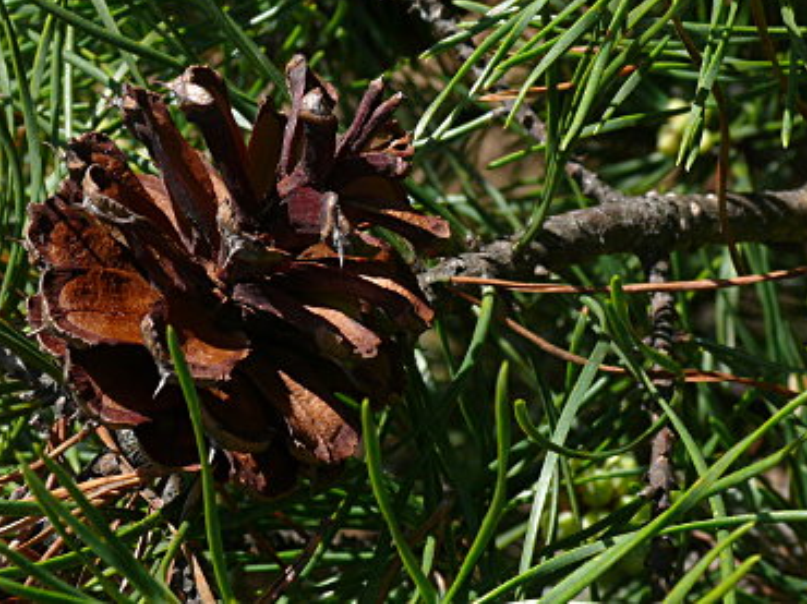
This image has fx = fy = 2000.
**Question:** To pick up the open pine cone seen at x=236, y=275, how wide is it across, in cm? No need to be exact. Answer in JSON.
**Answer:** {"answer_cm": 6}

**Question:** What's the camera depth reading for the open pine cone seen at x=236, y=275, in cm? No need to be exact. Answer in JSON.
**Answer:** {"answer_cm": 27}

